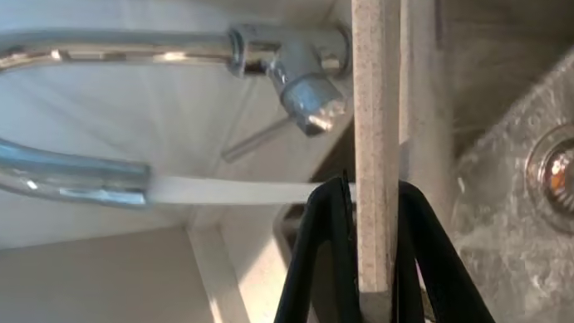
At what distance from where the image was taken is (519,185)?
1.947 feet

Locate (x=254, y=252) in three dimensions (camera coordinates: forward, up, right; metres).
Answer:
(0.724, -0.124, -0.042)

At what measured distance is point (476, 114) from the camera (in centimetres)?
57.3

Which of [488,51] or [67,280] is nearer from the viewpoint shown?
[488,51]

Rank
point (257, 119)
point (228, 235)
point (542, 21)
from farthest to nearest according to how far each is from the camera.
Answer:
point (228, 235), point (257, 119), point (542, 21)

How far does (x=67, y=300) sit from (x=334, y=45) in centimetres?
54.8

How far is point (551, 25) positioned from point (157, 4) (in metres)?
0.346

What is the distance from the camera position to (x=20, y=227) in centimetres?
68.6

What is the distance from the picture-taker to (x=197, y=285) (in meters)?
0.850

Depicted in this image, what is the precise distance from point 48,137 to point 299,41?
28.3cm

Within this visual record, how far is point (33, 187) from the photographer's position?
0.266m

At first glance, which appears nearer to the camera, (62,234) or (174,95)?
(174,95)

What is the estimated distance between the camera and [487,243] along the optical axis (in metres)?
0.634

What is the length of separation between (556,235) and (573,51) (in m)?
0.188

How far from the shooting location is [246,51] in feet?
1.454

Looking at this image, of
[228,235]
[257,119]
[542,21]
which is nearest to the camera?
[542,21]

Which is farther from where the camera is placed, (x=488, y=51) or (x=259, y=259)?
(x=259, y=259)

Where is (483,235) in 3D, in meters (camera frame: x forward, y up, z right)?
(0.635, -0.089, 0.238)

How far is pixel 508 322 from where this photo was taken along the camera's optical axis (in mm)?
609

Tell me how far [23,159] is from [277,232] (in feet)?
1.421

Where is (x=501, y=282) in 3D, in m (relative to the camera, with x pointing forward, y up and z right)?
(0.618, -0.144, 0.256)

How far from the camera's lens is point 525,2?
45.0cm

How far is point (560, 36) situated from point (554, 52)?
0.073ft
